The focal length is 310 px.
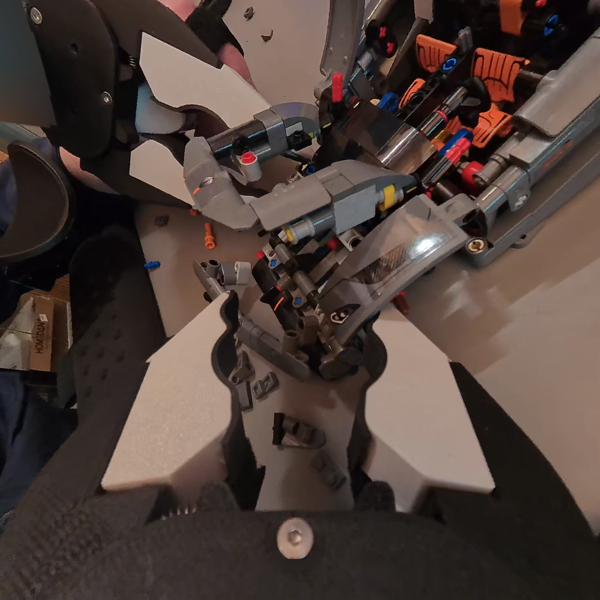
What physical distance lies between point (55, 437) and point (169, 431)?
0.268 meters

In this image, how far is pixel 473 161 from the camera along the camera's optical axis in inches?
4.74

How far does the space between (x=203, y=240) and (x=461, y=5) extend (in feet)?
0.661

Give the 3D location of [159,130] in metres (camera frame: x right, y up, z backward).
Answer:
(-0.084, 0.100, -0.194)

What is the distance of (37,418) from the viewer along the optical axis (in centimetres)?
25.9

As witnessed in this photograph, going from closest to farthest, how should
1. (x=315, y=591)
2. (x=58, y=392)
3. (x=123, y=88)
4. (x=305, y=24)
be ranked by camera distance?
(x=315, y=591) < (x=123, y=88) < (x=305, y=24) < (x=58, y=392)

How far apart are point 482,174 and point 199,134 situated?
18.4cm

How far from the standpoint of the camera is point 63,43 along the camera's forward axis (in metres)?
0.165

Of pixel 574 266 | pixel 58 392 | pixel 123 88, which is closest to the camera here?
pixel 574 266

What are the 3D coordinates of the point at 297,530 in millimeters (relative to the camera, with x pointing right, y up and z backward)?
(0, -38, -49)

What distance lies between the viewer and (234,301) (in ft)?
0.418

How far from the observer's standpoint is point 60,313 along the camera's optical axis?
7.116 feet

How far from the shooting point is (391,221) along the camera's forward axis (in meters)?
0.107

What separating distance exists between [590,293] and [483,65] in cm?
9.0

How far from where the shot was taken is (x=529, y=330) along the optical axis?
0.118 meters

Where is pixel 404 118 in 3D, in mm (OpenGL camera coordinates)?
(42, 72, -133)

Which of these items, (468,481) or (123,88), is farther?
(123,88)

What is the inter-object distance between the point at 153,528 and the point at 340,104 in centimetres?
16.1

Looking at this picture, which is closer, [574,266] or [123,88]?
[574,266]

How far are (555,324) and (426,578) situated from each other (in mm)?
108

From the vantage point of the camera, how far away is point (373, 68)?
0.156 meters

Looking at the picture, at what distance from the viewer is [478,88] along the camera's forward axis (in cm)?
11.9

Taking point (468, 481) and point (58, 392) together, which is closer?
point (468, 481)
